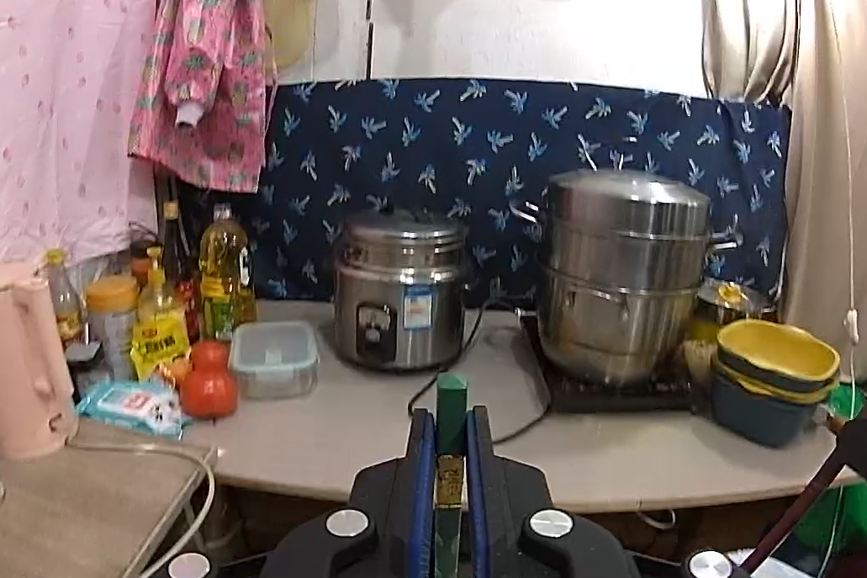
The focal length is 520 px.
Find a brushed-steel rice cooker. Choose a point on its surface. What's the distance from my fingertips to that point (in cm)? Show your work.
Where the fingertips would meet: at (448, 422), depth ≈ 13.1 cm
Brushed-steel rice cooker: at (402, 289), depth ≈ 83.5 cm
Ahead = object depth − fingertip depth = 83.5 − 13.1 = 70.4 cm
Right of the fingertips ≈ -7.6 cm
Down from the fingertips ≈ -3.2 cm
Straight-line distance = √(ahead² + right² + down²) = √(70.4² + (-7.6)² + (-3.2)²) = 70.9 cm
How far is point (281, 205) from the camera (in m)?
1.122
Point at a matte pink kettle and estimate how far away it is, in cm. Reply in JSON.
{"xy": [19, 357], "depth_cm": 47.7}
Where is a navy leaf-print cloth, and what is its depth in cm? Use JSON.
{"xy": [532, 146], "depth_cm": 103.6}
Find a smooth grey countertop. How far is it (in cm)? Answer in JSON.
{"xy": [364, 432], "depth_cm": 72.4}
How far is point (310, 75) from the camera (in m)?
1.105
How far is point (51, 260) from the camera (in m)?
0.685
